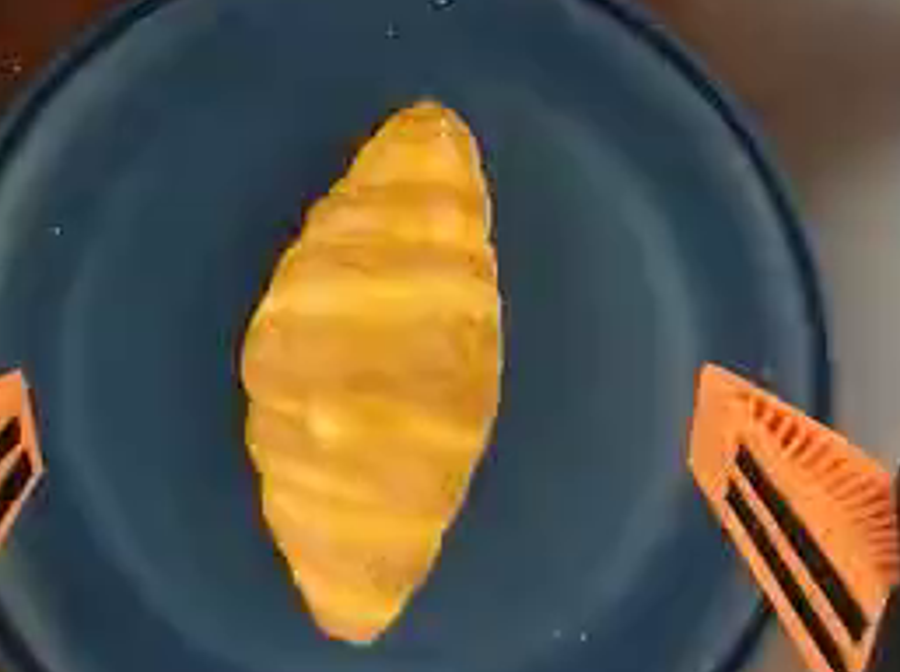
If an object sitting exactly at the photo's centre swapped places with the dark blue plate at pixel (x=120, y=215), which way would the dark blue plate at pixel (x=120, y=215) move, right or left? -> Right
Would shoving the dark blue plate at pixel (x=120, y=215) leftward bring it closer to the middle of the picture? -> No
